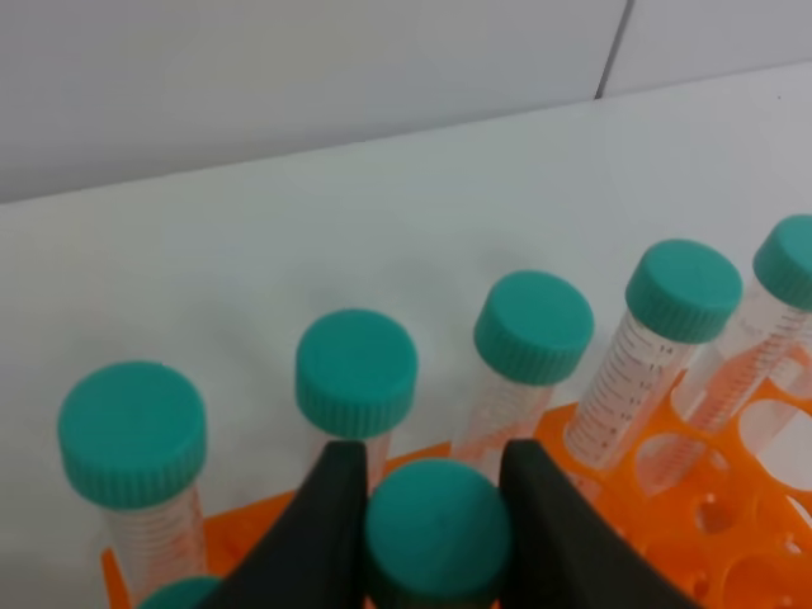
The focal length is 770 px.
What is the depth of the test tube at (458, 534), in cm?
10.5
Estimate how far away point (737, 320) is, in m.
0.182
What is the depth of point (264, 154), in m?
0.366
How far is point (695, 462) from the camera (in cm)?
22.0
